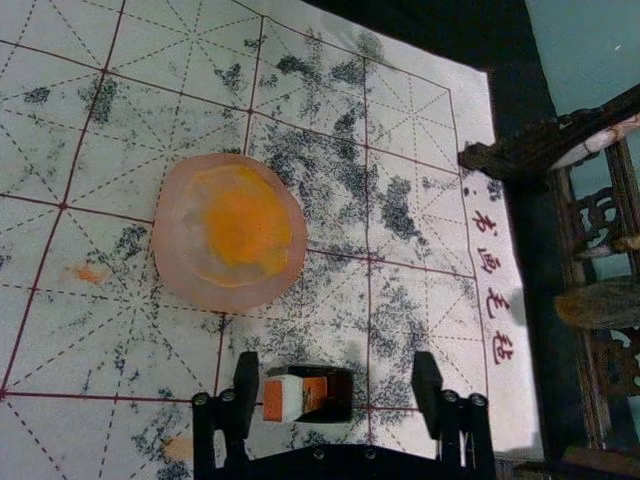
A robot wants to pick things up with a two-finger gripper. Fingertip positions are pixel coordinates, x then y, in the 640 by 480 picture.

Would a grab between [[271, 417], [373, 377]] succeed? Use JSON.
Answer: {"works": false, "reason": "finger_hits_object"}

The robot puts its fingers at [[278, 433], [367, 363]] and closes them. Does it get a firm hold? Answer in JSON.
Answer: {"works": false, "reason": "finger_hits_object"}

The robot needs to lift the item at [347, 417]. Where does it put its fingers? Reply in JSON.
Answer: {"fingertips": [[315, 456], [329, 338]]}

